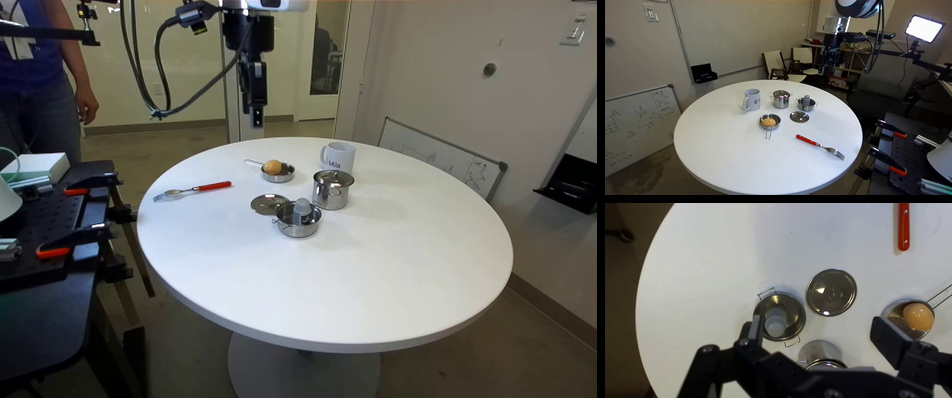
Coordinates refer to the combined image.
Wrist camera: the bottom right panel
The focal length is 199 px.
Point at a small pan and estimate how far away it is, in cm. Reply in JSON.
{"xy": [898, 314], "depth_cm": 39.1}
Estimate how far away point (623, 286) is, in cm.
120.3
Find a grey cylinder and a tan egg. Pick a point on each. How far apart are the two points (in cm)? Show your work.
Grey cylinder: at (776, 323), depth ~ 33.1 cm
Tan egg: at (919, 317), depth ~ 36.8 cm
Offset in the image plane ~ 26.3 cm
Depth offset = 36.8 - 33.1 = 3.7 cm
Distance = sqrt(offset in the image plane**2 + depth offset**2) = sqrt(26.3**2 + 3.7**2) = 26.6 cm
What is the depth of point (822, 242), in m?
0.359
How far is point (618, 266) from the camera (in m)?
1.163
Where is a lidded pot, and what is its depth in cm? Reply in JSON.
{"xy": [820, 352], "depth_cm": 39.0}
